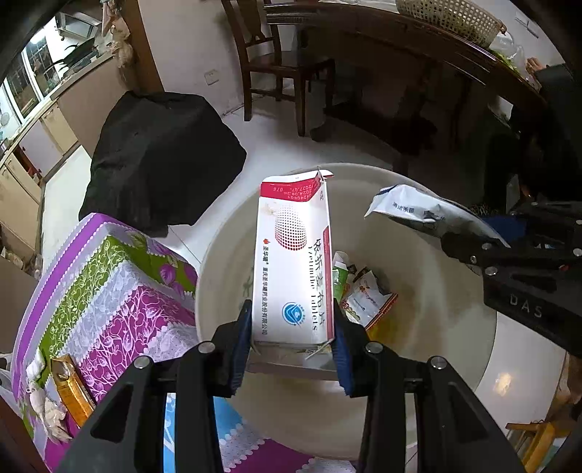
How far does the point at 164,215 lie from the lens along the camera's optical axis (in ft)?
2.739

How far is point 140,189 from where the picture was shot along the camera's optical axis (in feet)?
2.370

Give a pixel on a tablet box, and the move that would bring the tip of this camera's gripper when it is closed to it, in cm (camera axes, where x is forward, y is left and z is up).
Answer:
(295, 262), offset (-0.9, -0.3, 2.7)

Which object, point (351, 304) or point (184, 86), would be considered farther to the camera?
point (184, 86)

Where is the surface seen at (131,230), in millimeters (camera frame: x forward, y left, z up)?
(307, 269, 29)

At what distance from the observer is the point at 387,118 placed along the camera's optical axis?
0.858m

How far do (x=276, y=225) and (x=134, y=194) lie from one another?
89.0 cm

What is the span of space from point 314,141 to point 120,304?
116.0cm

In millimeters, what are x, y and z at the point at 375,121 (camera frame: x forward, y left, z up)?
(887, -404, 602)

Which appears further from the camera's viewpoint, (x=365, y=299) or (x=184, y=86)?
(x=184, y=86)

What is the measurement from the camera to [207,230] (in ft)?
2.883

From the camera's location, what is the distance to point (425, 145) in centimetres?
111.3

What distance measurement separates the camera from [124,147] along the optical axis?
0.743m

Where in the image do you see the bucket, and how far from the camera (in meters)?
(218, 277), 0.165 meters

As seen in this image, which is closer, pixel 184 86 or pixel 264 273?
pixel 264 273

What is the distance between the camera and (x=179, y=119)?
819mm

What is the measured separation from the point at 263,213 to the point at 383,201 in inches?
3.10

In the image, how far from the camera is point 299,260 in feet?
0.401

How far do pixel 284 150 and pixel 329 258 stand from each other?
1.093 m
